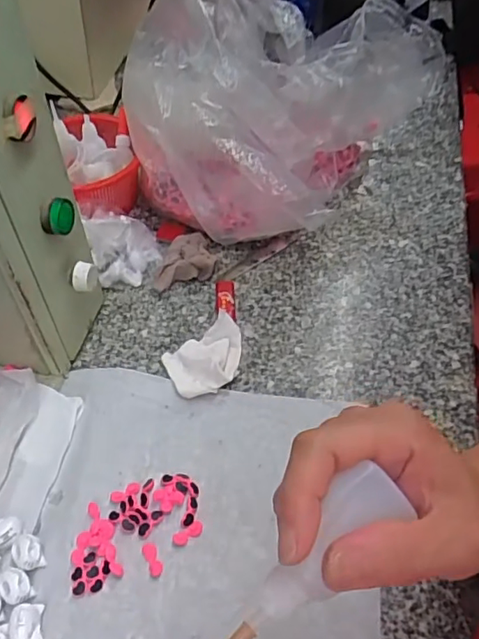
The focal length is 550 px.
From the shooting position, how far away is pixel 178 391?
1.565 feet

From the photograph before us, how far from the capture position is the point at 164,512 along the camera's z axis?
403mm

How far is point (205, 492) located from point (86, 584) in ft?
0.358

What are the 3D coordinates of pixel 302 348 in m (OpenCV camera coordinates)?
(0.057, 0.029, 0.517)

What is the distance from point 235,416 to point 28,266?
0.207m

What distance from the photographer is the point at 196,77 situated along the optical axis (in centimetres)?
53.0

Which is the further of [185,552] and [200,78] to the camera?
[200,78]

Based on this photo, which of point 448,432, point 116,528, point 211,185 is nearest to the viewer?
point 116,528

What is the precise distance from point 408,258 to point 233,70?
25.6 centimetres

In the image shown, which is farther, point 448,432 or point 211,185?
point 211,185

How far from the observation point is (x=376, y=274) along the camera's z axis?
582 millimetres

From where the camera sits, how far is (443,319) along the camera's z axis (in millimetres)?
540

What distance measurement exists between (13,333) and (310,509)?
344 millimetres

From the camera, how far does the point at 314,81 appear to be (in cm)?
54.0

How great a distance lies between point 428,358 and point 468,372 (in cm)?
3.5

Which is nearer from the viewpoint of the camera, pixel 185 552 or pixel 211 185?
pixel 185 552

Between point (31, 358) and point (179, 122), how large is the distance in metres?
0.268

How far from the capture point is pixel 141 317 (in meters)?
0.546

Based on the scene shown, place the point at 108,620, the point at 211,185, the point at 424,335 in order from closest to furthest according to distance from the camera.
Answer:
the point at 108,620, the point at 424,335, the point at 211,185

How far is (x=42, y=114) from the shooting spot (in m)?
0.390

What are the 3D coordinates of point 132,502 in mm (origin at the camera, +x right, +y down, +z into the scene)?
(-83, 142, 408)

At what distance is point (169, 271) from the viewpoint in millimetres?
566

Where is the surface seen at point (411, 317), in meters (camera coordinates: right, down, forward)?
(0.163, 0.000, 0.542)
